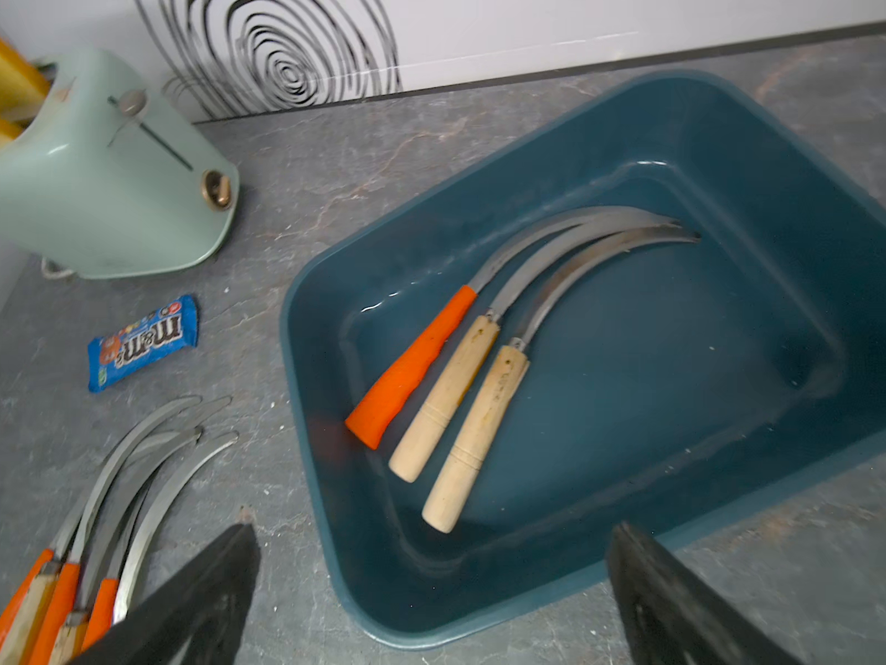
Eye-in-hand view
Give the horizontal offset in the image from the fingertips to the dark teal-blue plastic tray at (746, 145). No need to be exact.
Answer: Right: 8in.
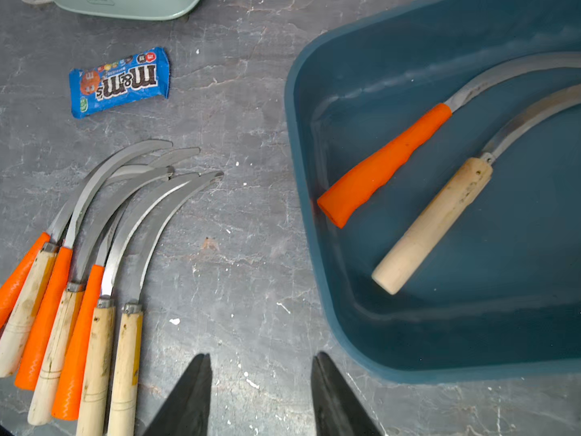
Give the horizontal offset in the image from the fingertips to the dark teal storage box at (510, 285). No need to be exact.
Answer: Right: 8in.
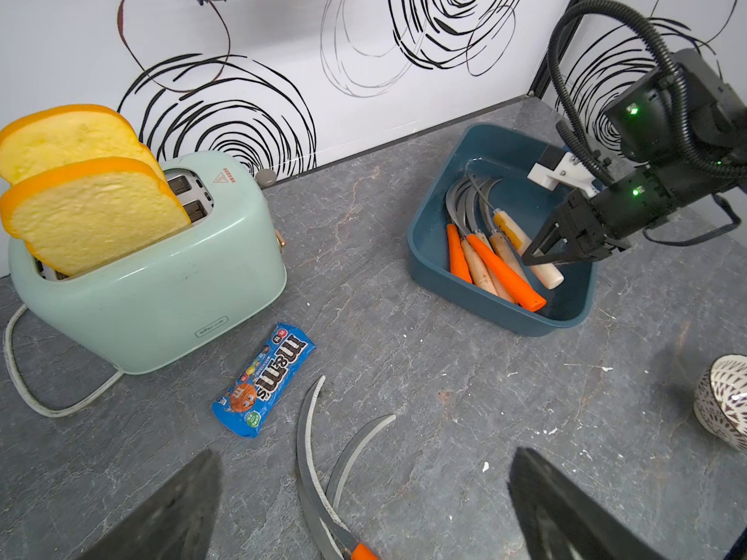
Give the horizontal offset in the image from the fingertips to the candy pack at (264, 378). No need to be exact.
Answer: Left: 5in.
